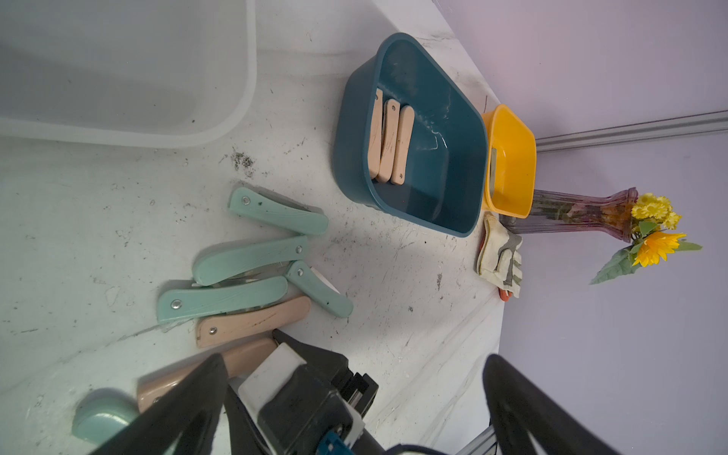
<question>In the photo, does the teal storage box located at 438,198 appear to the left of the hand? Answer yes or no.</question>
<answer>no</answer>
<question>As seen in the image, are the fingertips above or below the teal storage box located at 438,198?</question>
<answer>below</answer>
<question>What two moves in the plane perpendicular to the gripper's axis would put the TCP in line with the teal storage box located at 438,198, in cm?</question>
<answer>right 12.9 cm and down 6.2 cm</answer>
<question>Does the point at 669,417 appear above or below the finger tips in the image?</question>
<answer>below</answer>
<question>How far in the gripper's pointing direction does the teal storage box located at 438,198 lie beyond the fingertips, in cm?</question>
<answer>32.2 cm</answer>
